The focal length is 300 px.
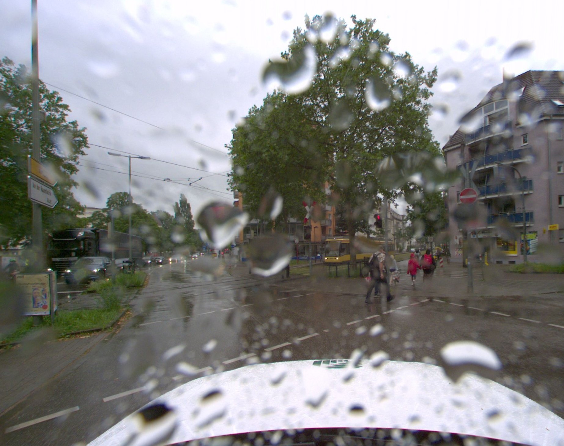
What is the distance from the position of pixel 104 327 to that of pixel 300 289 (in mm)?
7280

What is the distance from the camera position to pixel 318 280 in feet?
54.4

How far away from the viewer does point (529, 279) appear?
12037mm

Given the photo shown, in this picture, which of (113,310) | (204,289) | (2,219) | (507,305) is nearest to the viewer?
(507,305)

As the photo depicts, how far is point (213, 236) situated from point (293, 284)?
71.7 ft

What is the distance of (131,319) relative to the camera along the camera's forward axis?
335 inches

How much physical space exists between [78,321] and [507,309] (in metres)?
10.1

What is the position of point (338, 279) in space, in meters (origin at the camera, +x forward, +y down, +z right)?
(16.26, 3.18, 3.24)

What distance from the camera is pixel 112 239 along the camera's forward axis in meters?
16.9

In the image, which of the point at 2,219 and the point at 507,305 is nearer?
the point at 507,305

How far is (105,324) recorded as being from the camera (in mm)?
7428

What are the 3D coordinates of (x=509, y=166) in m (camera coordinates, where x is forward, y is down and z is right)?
(8.86, -1.87, 7.55)

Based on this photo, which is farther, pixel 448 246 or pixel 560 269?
pixel 560 269

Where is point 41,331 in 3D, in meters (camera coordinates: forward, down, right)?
(6.80, 2.21, -4.75)

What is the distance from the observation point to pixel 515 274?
47.3ft

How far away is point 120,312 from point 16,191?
59.7ft

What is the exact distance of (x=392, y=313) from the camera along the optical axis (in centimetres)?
1204

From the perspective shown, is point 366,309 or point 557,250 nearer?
point 366,309

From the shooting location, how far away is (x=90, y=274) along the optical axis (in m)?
20.5

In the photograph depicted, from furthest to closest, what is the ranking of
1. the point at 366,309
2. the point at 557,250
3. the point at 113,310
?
the point at 557,250, the point at 366,309, the point at 113,310

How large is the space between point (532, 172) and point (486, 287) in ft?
66.2

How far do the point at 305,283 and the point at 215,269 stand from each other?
2164 centimetres

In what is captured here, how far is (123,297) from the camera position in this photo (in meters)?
9.16
